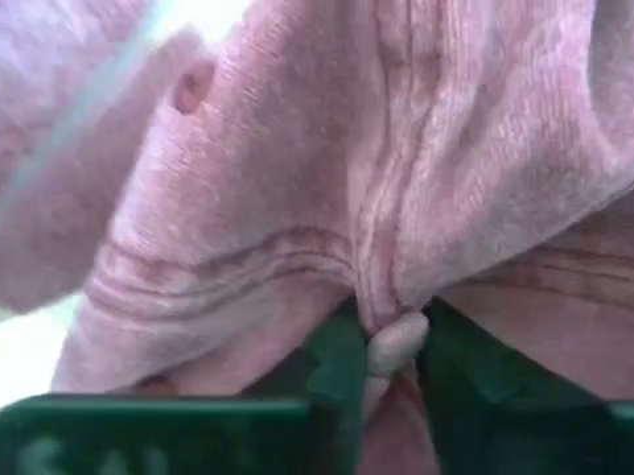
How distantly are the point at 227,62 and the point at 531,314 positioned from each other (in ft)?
0.29

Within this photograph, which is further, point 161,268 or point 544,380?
point 161,268

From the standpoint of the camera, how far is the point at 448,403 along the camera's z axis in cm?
7.7

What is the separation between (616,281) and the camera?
0.09 m

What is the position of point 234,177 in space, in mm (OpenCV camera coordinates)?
(-15, -11, 79)

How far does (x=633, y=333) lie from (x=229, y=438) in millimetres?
100

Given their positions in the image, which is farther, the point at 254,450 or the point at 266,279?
the point at 266,279

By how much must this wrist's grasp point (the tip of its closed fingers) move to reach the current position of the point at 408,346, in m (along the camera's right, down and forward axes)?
(-0.001, 0.001, -0.027)

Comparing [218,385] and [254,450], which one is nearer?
[254,450]

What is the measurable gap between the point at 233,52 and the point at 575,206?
0.06 metres

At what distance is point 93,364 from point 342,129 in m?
0.07

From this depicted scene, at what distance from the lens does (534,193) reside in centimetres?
7.0

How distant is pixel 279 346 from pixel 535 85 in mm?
73

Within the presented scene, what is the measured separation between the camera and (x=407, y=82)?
7.2 centimetres

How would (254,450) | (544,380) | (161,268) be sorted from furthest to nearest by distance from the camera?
1. (161,268)
2. (544,380)
3. (254,450)

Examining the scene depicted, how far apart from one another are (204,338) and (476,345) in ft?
0.18

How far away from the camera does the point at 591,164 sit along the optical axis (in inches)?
2.58

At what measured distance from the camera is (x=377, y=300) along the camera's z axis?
0.08 meters

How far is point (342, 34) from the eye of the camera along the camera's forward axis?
0.07 metres

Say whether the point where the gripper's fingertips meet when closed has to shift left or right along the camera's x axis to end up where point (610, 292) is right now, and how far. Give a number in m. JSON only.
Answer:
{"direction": "right", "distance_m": 0.050}

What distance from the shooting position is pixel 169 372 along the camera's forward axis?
0.326ft

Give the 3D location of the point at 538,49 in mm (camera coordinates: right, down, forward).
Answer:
(34, -29, 63)

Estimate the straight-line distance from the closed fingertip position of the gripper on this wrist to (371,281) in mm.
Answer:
33

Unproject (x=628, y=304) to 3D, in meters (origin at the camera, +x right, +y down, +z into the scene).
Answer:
(0.073, 0.016, 0.094)

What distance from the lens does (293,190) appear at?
0.09 m

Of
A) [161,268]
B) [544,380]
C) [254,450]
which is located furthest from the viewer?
[161,268]
